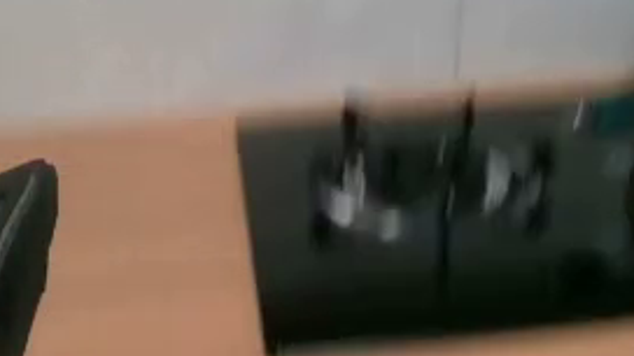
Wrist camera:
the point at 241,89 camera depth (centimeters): 88
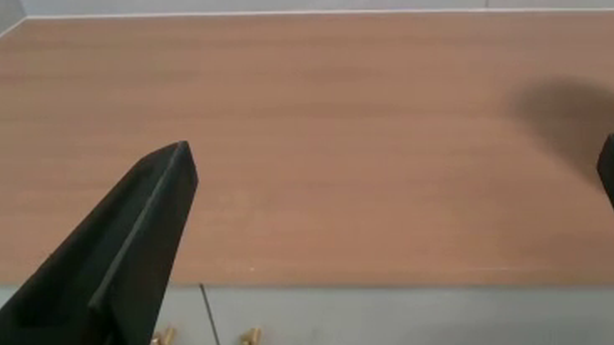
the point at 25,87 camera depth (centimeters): 68
